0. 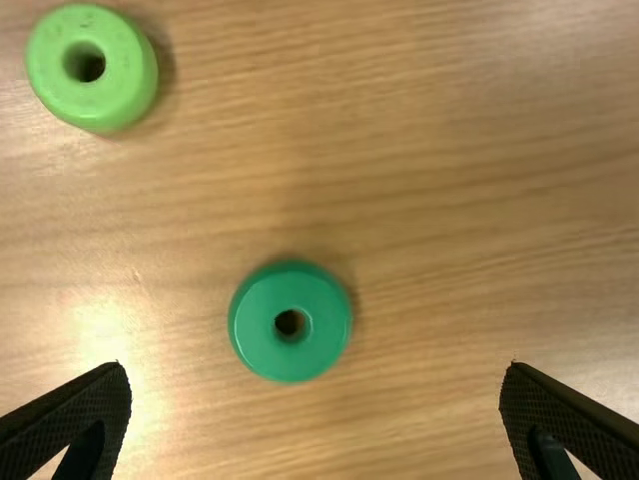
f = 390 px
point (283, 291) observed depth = 0.174 m.
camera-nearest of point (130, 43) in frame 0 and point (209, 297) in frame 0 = Point (130, 43) in frame 0.
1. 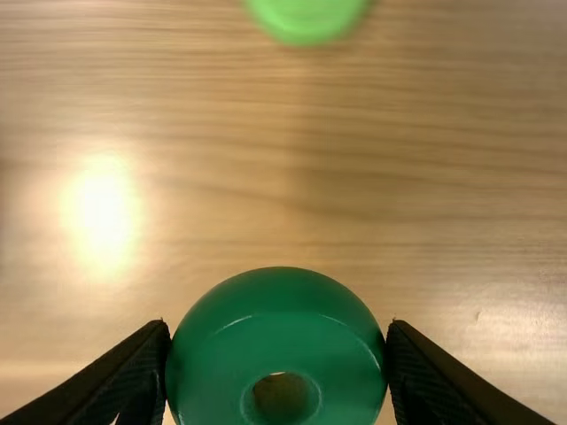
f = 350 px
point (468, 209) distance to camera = 0.182 m.
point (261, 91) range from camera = 0.158 m.
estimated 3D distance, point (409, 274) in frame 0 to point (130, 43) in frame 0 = 0.167 m.
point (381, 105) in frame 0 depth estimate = 0.194 m.
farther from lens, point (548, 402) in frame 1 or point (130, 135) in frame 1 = Point (548, 402) in frame 1.
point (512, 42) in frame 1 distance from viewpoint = 0.158 m.
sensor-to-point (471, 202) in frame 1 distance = 0.181 m.
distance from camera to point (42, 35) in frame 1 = 0.146 m.
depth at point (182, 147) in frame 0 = 0.187 m.
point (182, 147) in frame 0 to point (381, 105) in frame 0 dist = 0.101 m.
